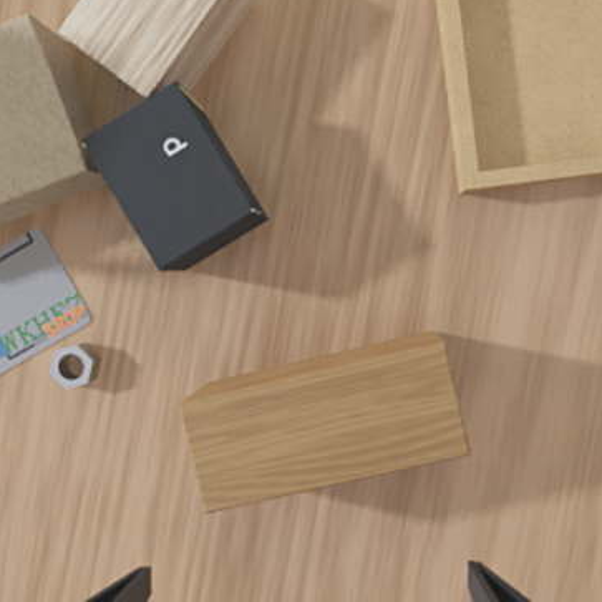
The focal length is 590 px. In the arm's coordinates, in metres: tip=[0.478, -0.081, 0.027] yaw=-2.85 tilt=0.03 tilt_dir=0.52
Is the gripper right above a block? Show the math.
Block: pixel (324, 422)
Where the gripper would land: (331, 446)
Offset right in the picture ≈ -0.003 m
Offset up in the picture ≈ 0.010 m
Picture right, in the arm's axes = (cos(yaw), sin(yaw)) = (cos(-2.85), sin(-2.85)) = (-0.958, -0.287)
Picture up, in the arm's axes = (-sin(yaw), cos(yaw)) = (0.287, -0.958)
Move = offset right * picture right + offset up * picture up = -0.003 * (-0.958, -0.287) + 0.010 * (0.287, -0.958) = (0.006, -0.009) m
Target = tip + move = (0.478, -0.081) + (0.006, -0.009) = (0.484, -0.090) m
Distance to move = sqrt(0.006^2 + (-0.009)^2) = 0.011 m
Lined up (within 0.02 m)? 0.011 < 0.02, so yes
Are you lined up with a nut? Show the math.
Nut: pixel (65, 372)
Where the gripper would land: (331, 446)
Offset right in the picture ≈ -0.132 m
Offset up in the picture ≈ 0.025 m
Picture right, in the arm's axes = (cos(yaw), sin(yaw)) = (cos(-2.85), sin(-2.85)) = (-0.958, -0.287)
Picture up, in the arm's axes = (-sin(yaw), cos(yaw)) = (0.287, -0.958)
Move = offset right * picture right + offset up * picture up = -0.132 * (-0.958, -0.287) + 0.025 * (0.287, -0.958) = (0.134, 0.014) m
Target = tip + move = (0.478, -0.081) + (0.134, 0.014) = (0.612, -0.067) m
Distance to move = sqrt(0.134^2 + 0.014^2) = 0.135 m
Lined up (within 0.02 m)? 0.135 >= 0.02, so no
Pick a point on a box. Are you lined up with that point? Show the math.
Box: pixel (174, 179)
Where the gripper would land: (331, 446)
Offset right in the picture ≈ -0.064 m
Offset up in the picture ≈ 0.112 m
Picture right, in the arm's axes = (cos(yaw), sin(yaw)) = (cos(-2.85), sin(-2.85)) = (-0.958, -0.287)
Picture up, in the arm's axes = (-sin(yaw), cos(yaw)) = (0.287, -0.958)
Move = offset right * picture right + offset up * picture up = -0.064 * (-0.958, -0.287) + 0.112 * (0.287, -0.958) = (0.093, -0.089) m
Target = tip + move = (0.478, -0.081) + (0.093, -0.089) = (0.571, -0.170) m
Distance to move = sqrt(0.093^2 + (-0.089)^2) = 0.129 m
Lined up (within 0.02 m)? 0.129 >= 0.02, so no
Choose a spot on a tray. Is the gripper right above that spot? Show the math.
Tray: pixel (599, 68)
Where the gripper would land: (331, 446)
Offset right in the picture ≈ 0.128 m
Offset up in the picture ≈ 0.164 m
Picture right, in the arm's axes = (cos(yaw), sin(yaw)) = (cos(-2.85), sin(-2.85)) = (-0.958, -0.287)
Picture up, in the arm's axes = (-sin(yaw), cos(yaw)) = (0.287, -0.958)
Move = offset right * picture right + offset up * picture up = 0.128 * (-0.958, -0.287) + 0.164 * (0.287, -0.958) = (-0.076, -0.194) m
Target = tip + move = (0.478, -0.081) + (-0.076, -0.194) = (0.402, -0.275) m
Distance to move = sqrt((-0.076)^2 + (-0.194)^2) = 0.208 m
Lined up (within 0.02 m)? 0.208 >= 0.02, so no
